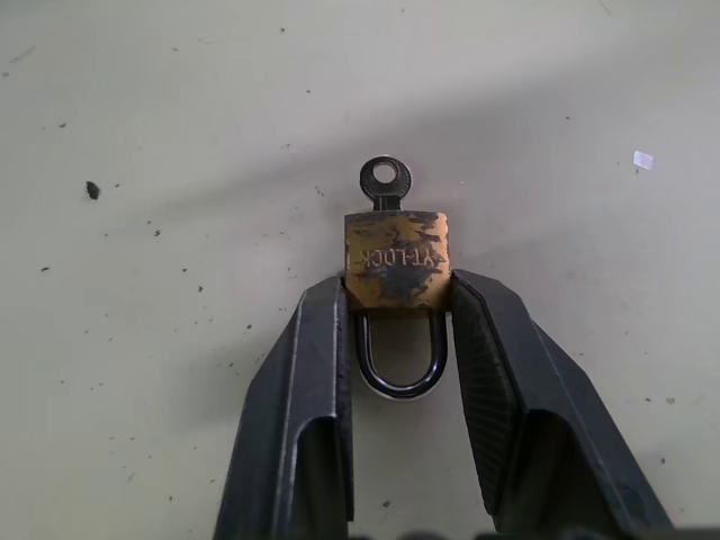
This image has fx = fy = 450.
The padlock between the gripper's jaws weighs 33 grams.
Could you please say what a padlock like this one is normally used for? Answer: Securing things against unauthorised opening.
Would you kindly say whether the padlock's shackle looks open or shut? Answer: It looks shut.
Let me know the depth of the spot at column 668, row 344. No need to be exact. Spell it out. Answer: One hundred five millimetres
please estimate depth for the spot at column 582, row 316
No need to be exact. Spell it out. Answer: One hundred seven millimetres
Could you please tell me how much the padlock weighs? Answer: The padlock weighs 33 grams.
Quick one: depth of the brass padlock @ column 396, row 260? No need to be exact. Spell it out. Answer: Ninety-four millimetres
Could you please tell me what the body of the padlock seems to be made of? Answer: It seems to be made of worn, brass-coloured metal.
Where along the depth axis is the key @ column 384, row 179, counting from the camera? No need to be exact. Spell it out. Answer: One hundred two millimetres
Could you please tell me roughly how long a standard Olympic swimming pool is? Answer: A standard Olympic swimming pool is 50 metres long.
